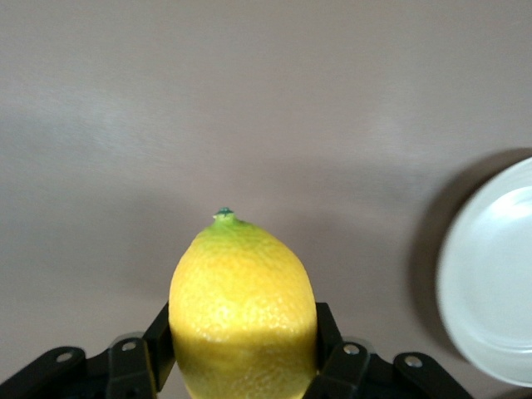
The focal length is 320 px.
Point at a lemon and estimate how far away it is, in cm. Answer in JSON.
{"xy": [243, 305], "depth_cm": 11.3}
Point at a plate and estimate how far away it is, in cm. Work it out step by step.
Location: (485, 268)
Endpoints: (484, 184), (484, 371)
Apparent span = 371 - 184 = 187 px
True span ≈ 15.4 cm
Distance = focal length × true span / apparent span = 320 × 15.4 / 187 = 26.4 cm
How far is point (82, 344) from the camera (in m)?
0.265
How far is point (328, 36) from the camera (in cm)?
24.2
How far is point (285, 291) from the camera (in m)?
0.120
